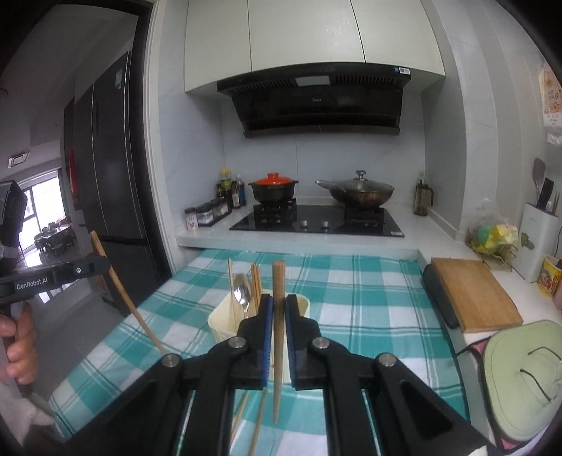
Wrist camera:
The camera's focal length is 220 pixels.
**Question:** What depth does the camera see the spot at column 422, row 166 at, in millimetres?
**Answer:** 1002

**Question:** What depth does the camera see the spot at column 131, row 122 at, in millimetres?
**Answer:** 692

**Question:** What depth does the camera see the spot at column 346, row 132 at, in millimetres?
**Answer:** 1074

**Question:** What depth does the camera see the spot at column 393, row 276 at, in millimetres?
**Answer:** 619

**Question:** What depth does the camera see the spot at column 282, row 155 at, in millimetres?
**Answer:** 1235

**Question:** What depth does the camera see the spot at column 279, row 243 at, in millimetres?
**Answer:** 813

